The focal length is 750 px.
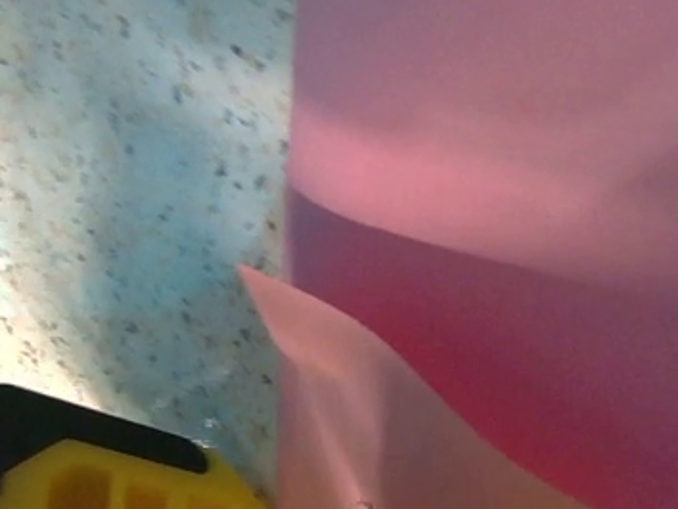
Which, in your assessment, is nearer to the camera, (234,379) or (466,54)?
(466,54)

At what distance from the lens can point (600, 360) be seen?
0.276 feet

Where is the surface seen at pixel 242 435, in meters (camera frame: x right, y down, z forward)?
(-0.018, 0.033, 0.136)

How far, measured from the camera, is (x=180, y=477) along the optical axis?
12.4cm

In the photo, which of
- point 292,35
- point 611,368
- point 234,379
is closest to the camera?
point 611,368

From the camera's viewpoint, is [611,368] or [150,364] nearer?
[611,368]

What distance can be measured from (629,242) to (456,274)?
0.023 metres

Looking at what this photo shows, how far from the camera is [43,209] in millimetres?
169

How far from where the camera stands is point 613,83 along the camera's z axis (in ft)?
0.250

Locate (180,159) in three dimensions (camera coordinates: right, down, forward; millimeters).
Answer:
(-27, -16, 129)

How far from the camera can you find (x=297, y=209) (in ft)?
0.369

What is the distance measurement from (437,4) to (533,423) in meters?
0.052

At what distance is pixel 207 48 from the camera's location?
0.118m

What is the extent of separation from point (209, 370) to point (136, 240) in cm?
2.9

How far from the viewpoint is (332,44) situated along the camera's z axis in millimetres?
100

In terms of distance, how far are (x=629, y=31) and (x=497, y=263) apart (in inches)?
1.19

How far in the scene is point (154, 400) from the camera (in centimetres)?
15.5

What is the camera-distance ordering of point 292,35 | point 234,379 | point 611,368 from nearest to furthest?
point 611,368, point 292,35, point 234,379

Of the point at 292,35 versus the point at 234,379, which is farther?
the point at 234,379

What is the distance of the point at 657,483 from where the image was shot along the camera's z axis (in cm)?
8.3

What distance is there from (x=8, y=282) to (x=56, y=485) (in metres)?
0.095

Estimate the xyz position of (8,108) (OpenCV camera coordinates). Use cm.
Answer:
(-7.3, -3.2, 16.8)

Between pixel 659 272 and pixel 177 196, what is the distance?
8.4cm
